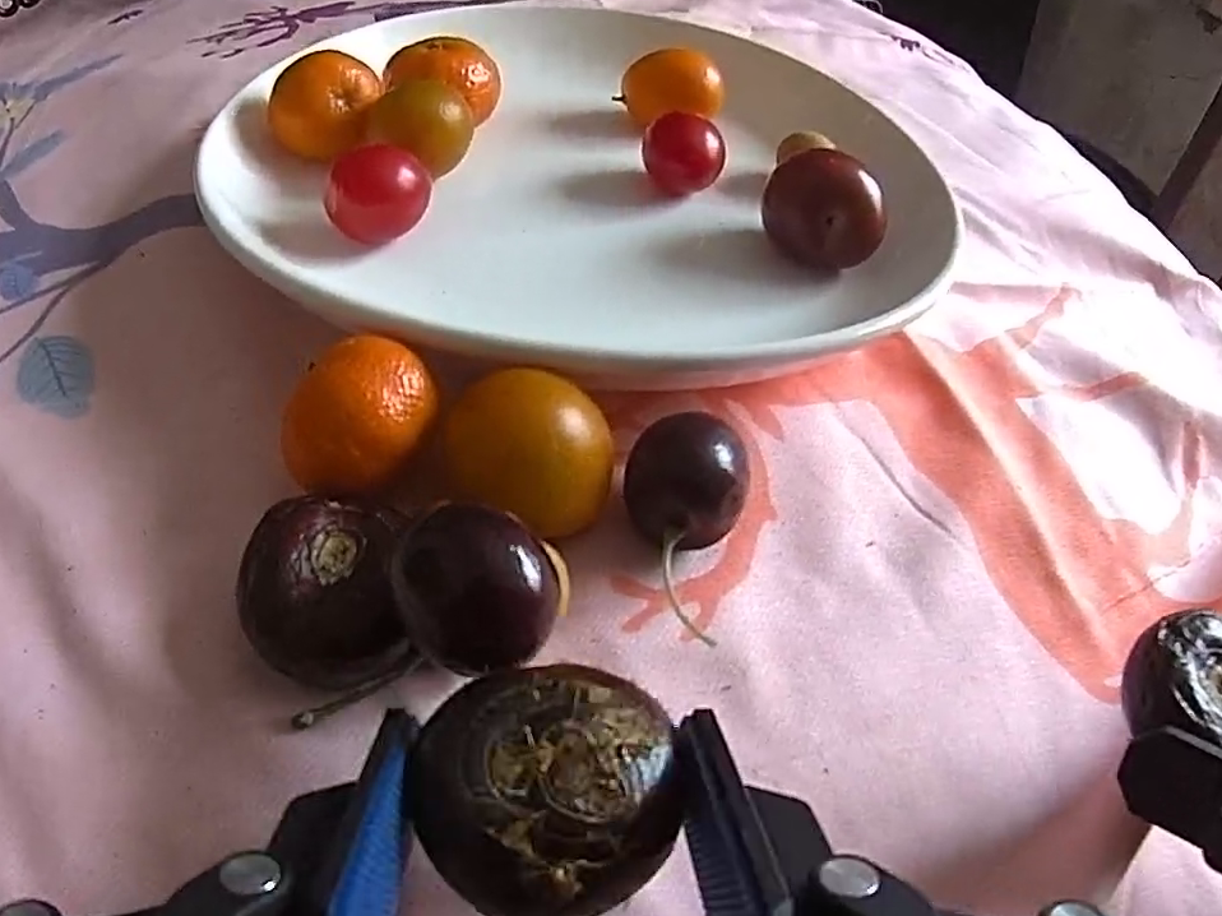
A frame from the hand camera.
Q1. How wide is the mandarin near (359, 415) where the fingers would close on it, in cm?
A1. 3.7

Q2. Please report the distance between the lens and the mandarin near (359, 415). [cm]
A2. 15.4

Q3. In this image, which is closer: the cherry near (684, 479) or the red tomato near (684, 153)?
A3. cherry

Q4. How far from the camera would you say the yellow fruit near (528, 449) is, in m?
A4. 0.154

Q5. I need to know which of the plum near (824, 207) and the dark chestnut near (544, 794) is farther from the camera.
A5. plum

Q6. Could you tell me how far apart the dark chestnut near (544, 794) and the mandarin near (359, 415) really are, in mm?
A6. 87

